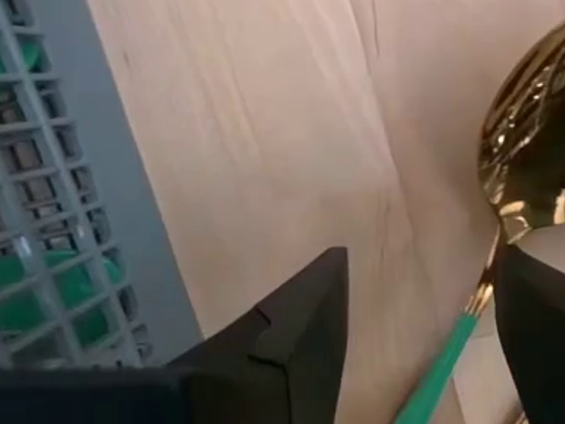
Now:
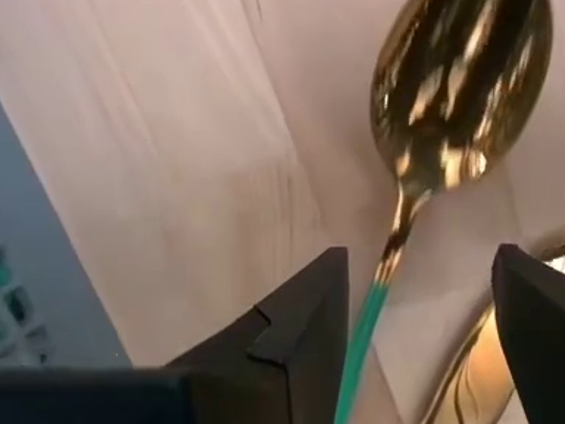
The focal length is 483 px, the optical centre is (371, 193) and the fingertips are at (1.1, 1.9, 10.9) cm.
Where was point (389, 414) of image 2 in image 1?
out of view
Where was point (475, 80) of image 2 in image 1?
out of view
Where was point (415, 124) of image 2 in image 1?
[522, 163]
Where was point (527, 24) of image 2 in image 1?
out of view
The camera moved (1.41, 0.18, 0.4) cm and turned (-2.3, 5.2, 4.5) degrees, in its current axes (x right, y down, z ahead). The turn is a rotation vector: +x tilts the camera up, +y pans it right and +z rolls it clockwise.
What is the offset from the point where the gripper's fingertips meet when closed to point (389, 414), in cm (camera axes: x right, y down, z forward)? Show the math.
In image 1: out of view, so can't triangulate
Estimated depth ≈ 14.4 cm
Right of the camera = (x − centre x) × depth / focal length = (389 − 371) × 14.4 / 483 = 0.5 cm
Down from the camera = (y − centre y) × depth / focal length = (414 − 193) × 14.4 / 483 = 6.6 cm
Offset = (right, down, depth) − fingertips = (0.5, 6.6, 14.4) − (1.1, 1.9, 10.9) = (-0.6, 4.7, 3.5) cm
Between the fingers? no
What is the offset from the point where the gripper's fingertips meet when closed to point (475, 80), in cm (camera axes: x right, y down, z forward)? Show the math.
In image 1: out of view, so can't triangulate
Estimated depth ≈ 9.9 cm
Right of the camera = (x − centre x) × depth / focal length = (475 − 371) × 9.9 / 483 = 2.1 cm
Down from the camera = (y − centre y) × depth / focal length = (80 − 193) × 9.9 / 483 = -2.3 cm
Offset = (right, down, depth) − fingertips = (2.1, -2.3, 9.9) − (1.1, 1.9, 10.9) = (1.0, -4.2, -1.0) cm
Between the fingers? no
